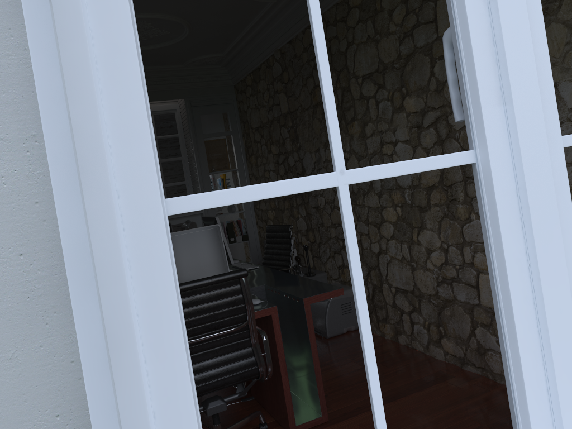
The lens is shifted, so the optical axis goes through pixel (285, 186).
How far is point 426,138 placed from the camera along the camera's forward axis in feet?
10.7

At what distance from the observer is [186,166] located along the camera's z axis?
21.7 feet

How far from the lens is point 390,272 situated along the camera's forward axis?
388cm

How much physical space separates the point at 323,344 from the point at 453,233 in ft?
5.34

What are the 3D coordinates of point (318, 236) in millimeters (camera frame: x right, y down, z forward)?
(323, 499, 4969)

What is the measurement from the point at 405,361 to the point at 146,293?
10.9ft

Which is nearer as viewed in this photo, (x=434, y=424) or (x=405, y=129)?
(x=434, y=424)

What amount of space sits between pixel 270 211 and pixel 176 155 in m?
1.56

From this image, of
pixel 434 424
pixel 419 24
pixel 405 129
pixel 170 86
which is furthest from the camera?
pixel 170 86

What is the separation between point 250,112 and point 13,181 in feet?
18.3

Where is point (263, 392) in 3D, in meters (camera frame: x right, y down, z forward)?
(-0.14, 1.30, 3.12)

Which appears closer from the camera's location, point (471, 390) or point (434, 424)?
point (434, 424)

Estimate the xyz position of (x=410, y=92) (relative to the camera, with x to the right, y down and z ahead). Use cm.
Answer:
(84, -64, 334)

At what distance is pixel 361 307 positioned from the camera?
755 mm

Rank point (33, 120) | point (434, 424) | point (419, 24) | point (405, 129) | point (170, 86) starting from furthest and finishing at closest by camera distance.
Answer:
1. point (170, 86)
2. point (405, 129)
3. point (419, 24)
4. point (434, 424)
5. point (33, 120)

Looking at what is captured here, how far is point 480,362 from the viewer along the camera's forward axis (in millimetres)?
3127

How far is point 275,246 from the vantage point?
461cm

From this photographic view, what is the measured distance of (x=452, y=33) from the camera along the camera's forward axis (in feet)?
2.86

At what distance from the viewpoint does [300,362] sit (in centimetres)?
301

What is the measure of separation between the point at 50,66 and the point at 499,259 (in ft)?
2.45

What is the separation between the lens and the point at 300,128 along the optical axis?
4960 mm

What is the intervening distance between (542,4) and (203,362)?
2.39 metres
